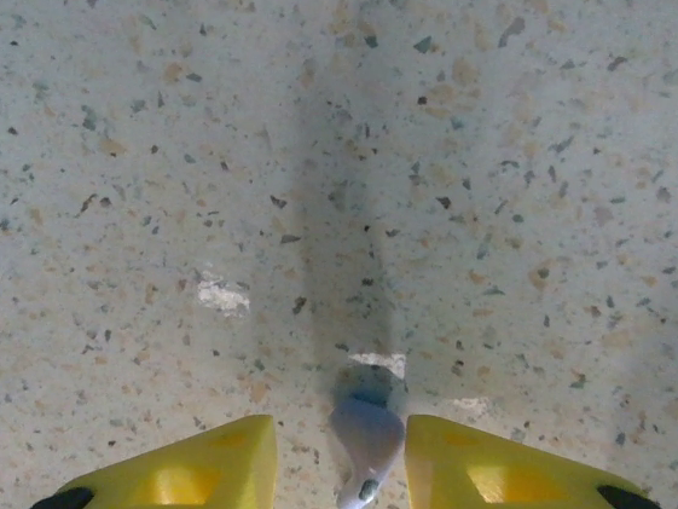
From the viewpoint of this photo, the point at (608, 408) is 3.8 inches away.
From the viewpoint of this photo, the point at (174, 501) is 2.8 inches away.
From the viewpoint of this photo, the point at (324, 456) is 4.4 inches away.
